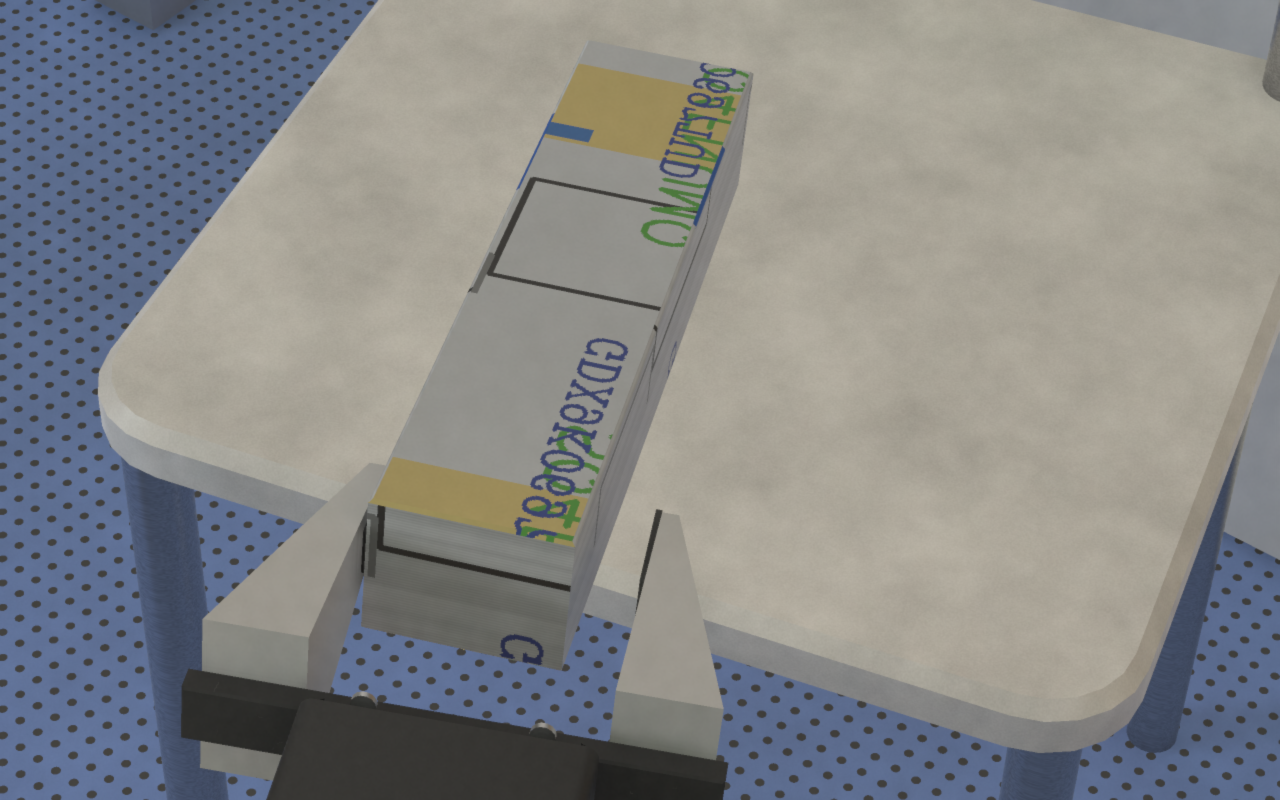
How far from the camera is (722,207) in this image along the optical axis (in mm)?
754

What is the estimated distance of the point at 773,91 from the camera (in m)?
1.39

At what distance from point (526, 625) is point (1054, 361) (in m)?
0.68

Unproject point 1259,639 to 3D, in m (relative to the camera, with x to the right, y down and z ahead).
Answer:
(0.356, 0.138, 1.775)

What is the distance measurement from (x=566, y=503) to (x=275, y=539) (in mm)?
1212

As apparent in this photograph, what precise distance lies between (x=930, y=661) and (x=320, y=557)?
57.8cm

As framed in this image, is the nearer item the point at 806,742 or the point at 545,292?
the point at 545,292

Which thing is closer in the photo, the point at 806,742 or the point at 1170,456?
the point at 1170,456

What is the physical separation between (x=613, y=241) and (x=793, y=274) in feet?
2.01

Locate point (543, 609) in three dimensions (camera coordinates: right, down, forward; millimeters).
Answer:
(-19, 42, 620)

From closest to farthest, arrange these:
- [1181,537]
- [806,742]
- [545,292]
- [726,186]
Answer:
[545,292] → [726,186] → [1181,537] → [806,742]

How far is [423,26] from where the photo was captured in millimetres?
1417

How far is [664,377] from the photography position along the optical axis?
704 millimetres

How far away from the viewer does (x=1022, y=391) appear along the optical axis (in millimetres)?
1255

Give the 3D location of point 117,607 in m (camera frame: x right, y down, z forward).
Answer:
(-0.300, 0.119, 1.772)

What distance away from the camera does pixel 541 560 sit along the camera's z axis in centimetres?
61.2

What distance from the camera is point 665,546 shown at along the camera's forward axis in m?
0.62

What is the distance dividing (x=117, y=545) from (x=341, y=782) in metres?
1.28

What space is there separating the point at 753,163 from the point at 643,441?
0.68 metres

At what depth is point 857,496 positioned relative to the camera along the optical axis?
3.972 ft

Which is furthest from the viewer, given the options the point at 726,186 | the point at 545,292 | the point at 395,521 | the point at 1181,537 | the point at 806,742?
the point at 806,742

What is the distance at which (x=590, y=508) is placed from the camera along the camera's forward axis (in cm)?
62.0
